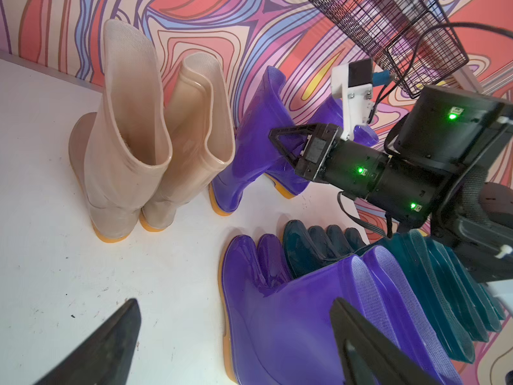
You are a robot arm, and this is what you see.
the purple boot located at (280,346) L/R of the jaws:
right
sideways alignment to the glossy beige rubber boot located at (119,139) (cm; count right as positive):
-8.6
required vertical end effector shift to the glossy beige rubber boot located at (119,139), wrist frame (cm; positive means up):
+4.6
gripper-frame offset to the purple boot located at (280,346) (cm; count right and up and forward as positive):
(+6.1, -22.4, +10.8)
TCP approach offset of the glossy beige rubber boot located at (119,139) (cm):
9.7
